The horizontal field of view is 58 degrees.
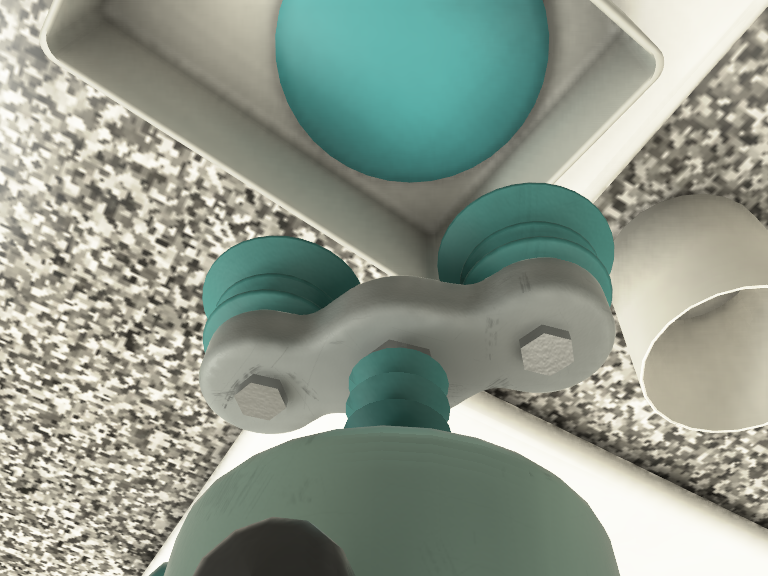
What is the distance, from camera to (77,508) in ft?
1.708

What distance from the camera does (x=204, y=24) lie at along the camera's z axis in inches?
11.13

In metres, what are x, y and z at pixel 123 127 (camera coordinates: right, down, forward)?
(-0.129, -0.080, 0.340)

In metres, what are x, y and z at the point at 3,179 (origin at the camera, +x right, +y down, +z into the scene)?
(-0.200, -0.057, 0.360)

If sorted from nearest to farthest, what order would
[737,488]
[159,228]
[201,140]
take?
1. [201,140]
2. [159,228]
3. [737,488]

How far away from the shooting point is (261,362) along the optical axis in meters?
0.113

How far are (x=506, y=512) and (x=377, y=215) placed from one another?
257mm

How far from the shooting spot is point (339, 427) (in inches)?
16.40

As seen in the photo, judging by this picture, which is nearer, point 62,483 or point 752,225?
point 752,225

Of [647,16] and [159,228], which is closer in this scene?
[647,16]

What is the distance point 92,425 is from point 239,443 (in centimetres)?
10.9

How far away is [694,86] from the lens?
0.971 ft

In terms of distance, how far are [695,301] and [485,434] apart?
0.169 m

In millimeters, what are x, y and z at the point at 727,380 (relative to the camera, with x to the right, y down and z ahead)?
(174, 47, 347)

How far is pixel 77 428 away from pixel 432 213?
30.2 cm

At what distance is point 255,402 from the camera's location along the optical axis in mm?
116

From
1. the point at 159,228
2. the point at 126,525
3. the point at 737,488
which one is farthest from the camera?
the point at 126,525

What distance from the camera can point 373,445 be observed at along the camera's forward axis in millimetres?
66

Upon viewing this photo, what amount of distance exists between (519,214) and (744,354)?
0.287m

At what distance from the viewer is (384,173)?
31.0 cm

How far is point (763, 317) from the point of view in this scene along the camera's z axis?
1.160 feet

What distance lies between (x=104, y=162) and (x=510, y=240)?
0.293 meters

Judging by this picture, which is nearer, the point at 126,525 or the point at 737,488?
the point at 737,488
